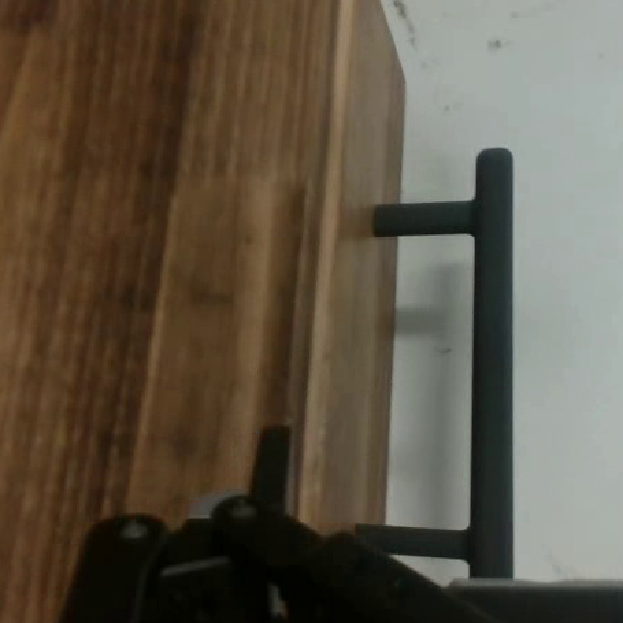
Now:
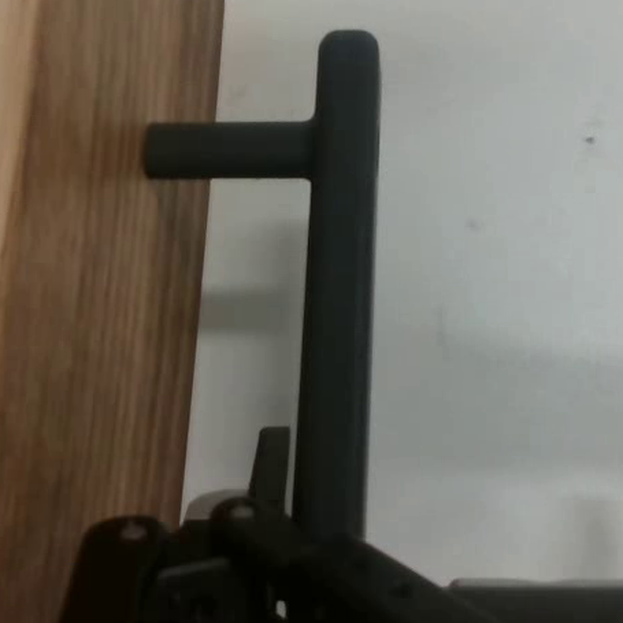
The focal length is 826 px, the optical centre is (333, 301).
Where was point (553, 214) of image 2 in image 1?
out of view
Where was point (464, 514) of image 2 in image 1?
out of view
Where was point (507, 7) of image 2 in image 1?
out of view
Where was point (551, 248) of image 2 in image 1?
out of view
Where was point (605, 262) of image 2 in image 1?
out of view
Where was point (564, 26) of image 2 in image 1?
out of view
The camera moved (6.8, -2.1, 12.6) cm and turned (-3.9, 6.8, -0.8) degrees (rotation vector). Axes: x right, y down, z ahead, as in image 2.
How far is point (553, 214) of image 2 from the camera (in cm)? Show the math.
Match in image 1: out of view, so can't triangulate
Estimated depth ≈ 25.5 cm
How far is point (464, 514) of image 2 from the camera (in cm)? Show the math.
Match in image 1: out of view, so can't triangulate
Estimated depth ≈ 23.4 cm
